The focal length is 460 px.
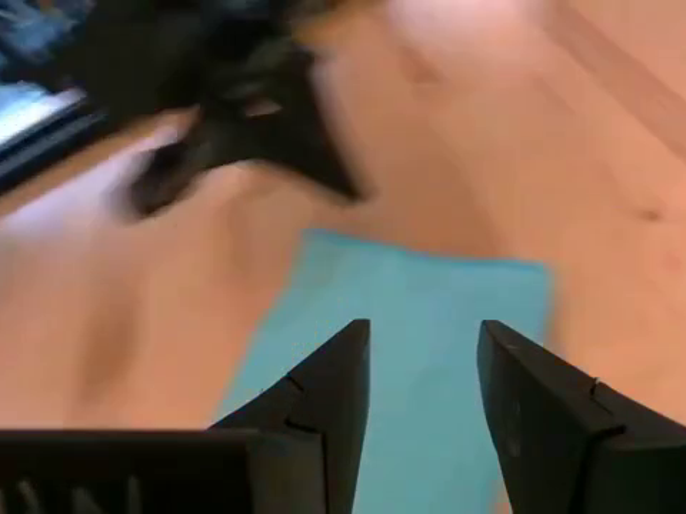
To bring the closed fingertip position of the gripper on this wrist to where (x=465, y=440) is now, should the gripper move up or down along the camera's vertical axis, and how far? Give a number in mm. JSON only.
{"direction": "down", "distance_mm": 58}

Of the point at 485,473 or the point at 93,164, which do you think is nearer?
the point at 485,473

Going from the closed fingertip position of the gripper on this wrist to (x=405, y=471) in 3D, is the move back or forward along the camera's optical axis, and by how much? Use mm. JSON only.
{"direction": "forward", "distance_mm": 88}

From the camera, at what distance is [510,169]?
25.6cm

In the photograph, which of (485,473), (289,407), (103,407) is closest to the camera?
(289,407)

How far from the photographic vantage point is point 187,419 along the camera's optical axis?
10.37 inches

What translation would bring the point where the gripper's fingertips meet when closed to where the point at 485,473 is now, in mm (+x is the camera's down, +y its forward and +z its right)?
(68, 73, 37)

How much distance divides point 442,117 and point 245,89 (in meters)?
0.14

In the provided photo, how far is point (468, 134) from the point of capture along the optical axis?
0.936 feet

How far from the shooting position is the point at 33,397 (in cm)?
33.2

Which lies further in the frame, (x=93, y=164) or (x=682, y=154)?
(x=93, y=164)

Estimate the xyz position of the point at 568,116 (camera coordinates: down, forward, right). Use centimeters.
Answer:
(-8.2, 25.9, 13.2)

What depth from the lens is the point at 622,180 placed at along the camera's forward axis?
222mm

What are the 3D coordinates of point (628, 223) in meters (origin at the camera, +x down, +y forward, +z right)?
(-0.016, 0.209, 0.137)

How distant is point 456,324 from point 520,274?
40mm

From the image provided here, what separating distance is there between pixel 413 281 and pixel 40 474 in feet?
0.71

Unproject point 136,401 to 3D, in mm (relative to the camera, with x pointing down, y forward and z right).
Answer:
(87, 287, -123)

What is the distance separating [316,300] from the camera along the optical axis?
268 millimetres

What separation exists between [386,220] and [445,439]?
131 mm

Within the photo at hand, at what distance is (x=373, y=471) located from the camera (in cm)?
20.2

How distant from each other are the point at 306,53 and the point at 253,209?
0.466 feet

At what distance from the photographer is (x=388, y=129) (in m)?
0.32

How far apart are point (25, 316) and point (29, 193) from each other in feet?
0.60

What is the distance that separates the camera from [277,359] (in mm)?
258

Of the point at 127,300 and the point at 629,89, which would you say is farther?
the point at 127,300

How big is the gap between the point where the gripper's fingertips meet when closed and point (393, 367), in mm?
122

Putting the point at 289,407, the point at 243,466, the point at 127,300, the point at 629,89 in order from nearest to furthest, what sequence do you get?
the point at 243,466 → the point at 289,407 → the point at 629,89 → the point at 127,300
